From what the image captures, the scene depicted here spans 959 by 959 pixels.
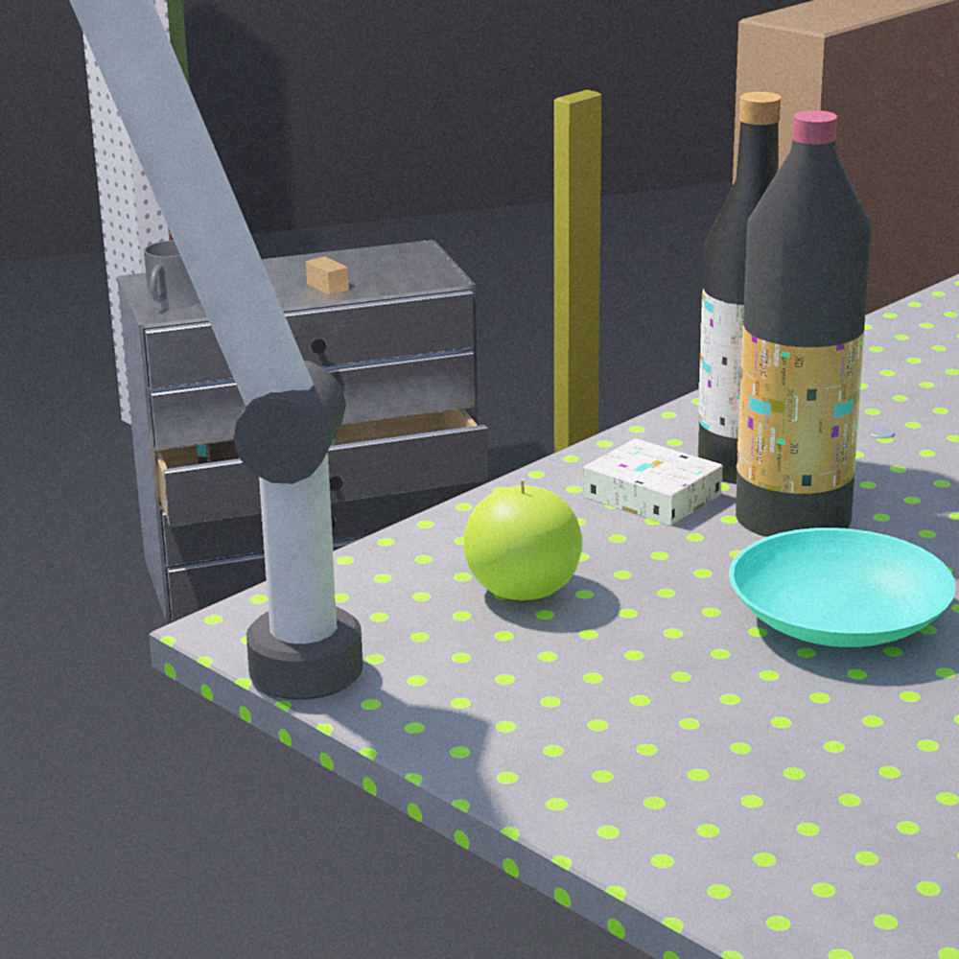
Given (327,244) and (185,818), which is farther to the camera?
(327,244)

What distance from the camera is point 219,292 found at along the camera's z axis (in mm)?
1206

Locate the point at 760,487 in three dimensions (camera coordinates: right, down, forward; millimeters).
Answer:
(209, 6, 1493)

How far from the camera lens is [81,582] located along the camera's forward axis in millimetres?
3291

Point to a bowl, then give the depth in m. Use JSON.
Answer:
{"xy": [841, 586], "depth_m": 1.426}

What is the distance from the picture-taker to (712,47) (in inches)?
200.27

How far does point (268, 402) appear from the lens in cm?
122.2

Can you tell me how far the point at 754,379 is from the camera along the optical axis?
4.809ft

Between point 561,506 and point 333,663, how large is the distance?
0.208 m

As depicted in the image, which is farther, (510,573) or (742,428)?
(742,428)

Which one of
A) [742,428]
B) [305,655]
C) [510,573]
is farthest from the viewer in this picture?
[742,428]

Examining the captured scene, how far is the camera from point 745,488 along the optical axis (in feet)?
4.947

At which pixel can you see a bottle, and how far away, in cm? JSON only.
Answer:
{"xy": [803, 340], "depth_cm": 143.1}

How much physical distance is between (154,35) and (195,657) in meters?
0.427

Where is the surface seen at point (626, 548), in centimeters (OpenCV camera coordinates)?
(10.9, 5.1, 149.4)

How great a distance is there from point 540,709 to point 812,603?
0.760ft

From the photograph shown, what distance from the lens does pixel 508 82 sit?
16.285 feet

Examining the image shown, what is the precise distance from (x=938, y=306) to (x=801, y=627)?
2.358 feet

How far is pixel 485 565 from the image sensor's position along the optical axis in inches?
54.76
